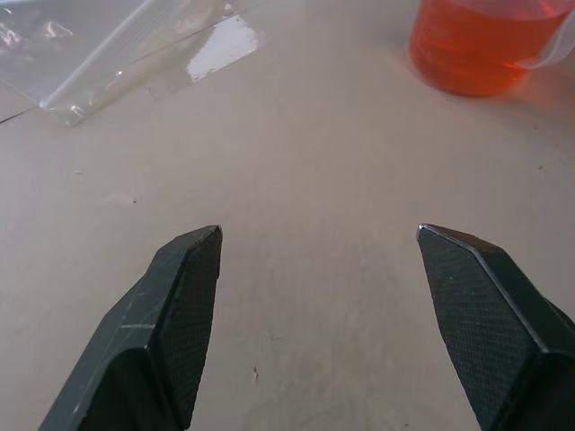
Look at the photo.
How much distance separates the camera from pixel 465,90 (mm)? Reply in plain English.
Maybe 182 mm.

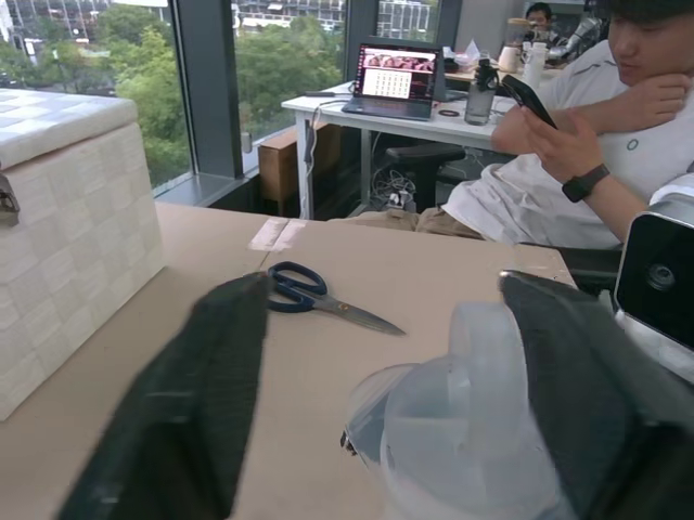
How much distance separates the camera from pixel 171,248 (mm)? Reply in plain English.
Maybe 515 mm.

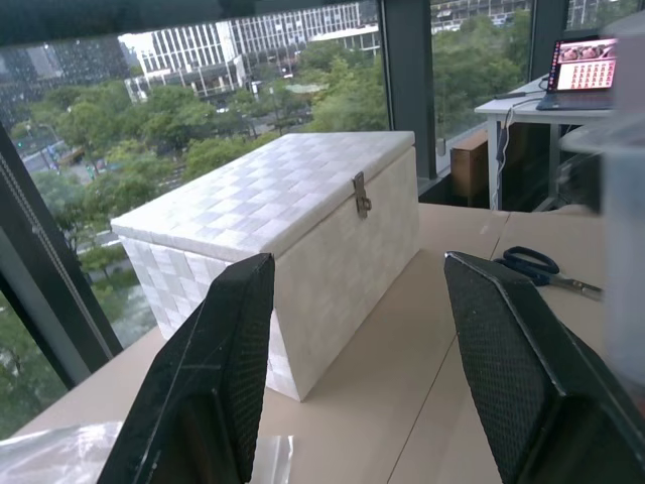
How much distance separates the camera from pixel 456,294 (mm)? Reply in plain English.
Maybe 98 mm.

